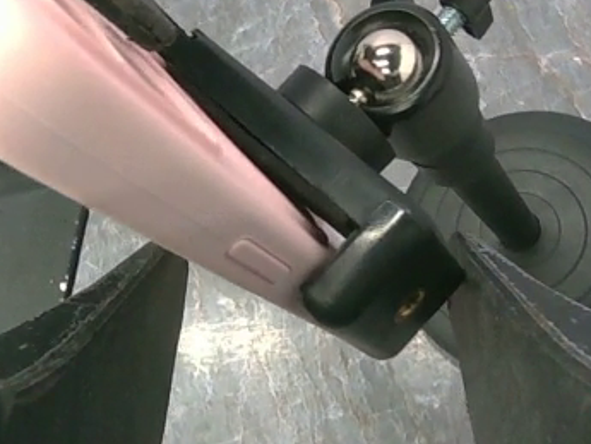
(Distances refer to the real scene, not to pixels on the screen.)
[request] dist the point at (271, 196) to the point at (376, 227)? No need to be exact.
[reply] about 2 cm
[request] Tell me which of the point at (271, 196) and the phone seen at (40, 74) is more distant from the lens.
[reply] the point at (271, 196)
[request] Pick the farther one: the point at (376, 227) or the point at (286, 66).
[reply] the point at (286, 66)
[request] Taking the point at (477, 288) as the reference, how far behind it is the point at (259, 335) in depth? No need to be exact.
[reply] about 19 cm
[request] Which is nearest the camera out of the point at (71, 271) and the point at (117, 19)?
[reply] the point at (117, 19)
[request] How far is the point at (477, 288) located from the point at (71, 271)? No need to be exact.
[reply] about 27 cm
